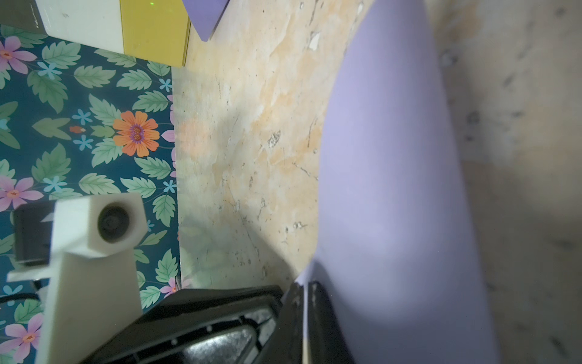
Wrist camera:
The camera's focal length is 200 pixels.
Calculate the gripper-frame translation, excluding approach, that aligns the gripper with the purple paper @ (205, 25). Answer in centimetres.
Move the gripper 9.5 cm to the left and 12.2 cm up.
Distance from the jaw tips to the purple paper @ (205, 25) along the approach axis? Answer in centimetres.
17.4 cm along the approach axis.
